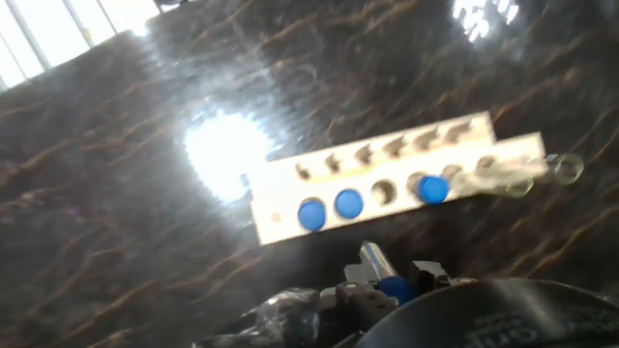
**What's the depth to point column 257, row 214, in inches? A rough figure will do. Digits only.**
13

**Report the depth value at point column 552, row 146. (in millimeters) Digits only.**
444

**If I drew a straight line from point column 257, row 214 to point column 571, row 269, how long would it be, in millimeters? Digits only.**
326

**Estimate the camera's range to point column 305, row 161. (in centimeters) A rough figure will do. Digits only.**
41

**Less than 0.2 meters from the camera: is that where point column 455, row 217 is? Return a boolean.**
False

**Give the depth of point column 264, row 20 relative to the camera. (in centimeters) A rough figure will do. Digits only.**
42

